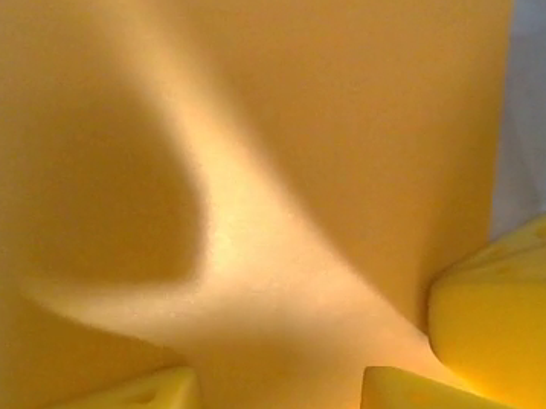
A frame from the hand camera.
Tell me how far into the scene point (327,286) sits, measured from the camera. Give it in centimetres. No need to be exact. Return JSON.

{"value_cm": 11}

How far away from the viewer does point (19,402) sit (centimetres)? No need to be exact. Return JSON.

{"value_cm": 8}

Camera distance of point (256,315) (centimetres)? No need to be exact. Return JSON.

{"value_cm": 10}

Along the viewing direction, how far away is point (109,64) (centimetres)? No need to be exact. Return JSON.

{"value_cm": 8}

i need the depth for point (539,280)
Give it in centimetres. No need to be exact. Return JSON.

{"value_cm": 9}

From where this photo was taken, how far away is point (185,270) (centimetres)? No need to be exact. Return JSON.

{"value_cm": 9}

How far is point (102,101) from where the picture was taken (centimetres)? No need to be exact. Return JSON.

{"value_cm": 8}

